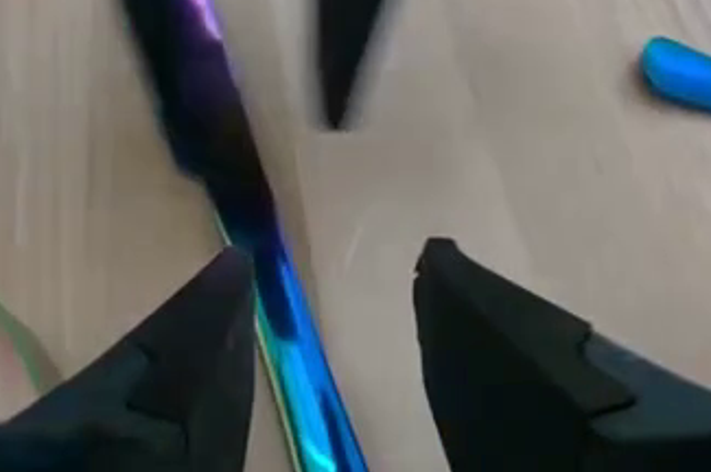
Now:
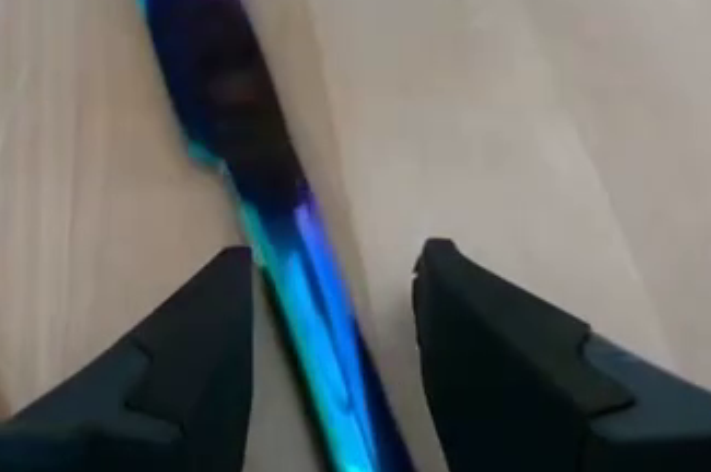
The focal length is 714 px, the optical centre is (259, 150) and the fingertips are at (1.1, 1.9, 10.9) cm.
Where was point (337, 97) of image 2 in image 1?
[298, 122]
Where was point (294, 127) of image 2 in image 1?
[262, 149]
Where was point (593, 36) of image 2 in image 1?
[509, 67]
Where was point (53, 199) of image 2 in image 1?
[71, 209]
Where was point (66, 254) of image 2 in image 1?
[84, 254]
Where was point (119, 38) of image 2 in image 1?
[120, 70]
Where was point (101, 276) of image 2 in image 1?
[112, 272]
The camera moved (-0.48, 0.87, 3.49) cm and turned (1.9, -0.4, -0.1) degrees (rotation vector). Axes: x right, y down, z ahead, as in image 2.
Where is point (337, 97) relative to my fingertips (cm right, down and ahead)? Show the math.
In image 1: (298, 122)
Lens distortion: small
Corrected for the turn = (298, 122) rotated by (-1.9, 0.4, 0.1) degrees = (303, 146)
Shift in y = 146 − 97 = 49 px
Pixels from centre = 146 − 150 = -4 px
Depth = (focal length × move down − pixels from centre × move ahead) / shift = (714 × 0.87 − (-4) × 3.49) / 49 = (621.18 − (-13.96)) / 49 = 635.14 / 49 = 13.0 cm
Right of the camera = (x − centre x) × depth / focal length = (337 − 259) × 13.0 / 714 = 1.4 cm
Down from the camera = (y − centre y) × depth / focal length = (97 − 150) × 13.0 / 714 = -1.0 cm
From the fingertips = (right, down, depth) − fingertips = (1.4, -1.0, 13.0) − (1.1, 1.9, 10.9) = (0.3, -2.9, 2.1) cm
Between the fingers? no
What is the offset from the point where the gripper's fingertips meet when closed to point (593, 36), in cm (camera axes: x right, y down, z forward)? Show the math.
In image 1: (509, 67)
Lens distortion: small
Corrected for the turn = (509, 67) rotated by (-1.9, 0.4, 0.1) degrees = (514, 91)
Shift in x = 514 − 593 = -79 px
Pixels from centre = 514 − 259 = 255 px
Depth = (focal length × move right − pixels from centre × move ahead) / shift = (714 × (-0.48) − 255 × 3.49) / (-79) = (-342.72 − 889.95) / (-79) = -1232.67 / (-79) = 15.6 cm
Right of the camera = (x − centre x) × depth / focal length = (593 − 259) × 15.6 / 714 = 7.3 cm
Down from the camera = (y − centre y) × depth / focal length = (36 − 150) × 15.6 / 714 = -2.5 cm
From the fingertips = (right, down, depth) − fingertips = (7.3, -2.5, 15.6) − (1.1, 1.9, 10.9) = (6.2, -4.4, 4.7) cm
Between the fingers? no
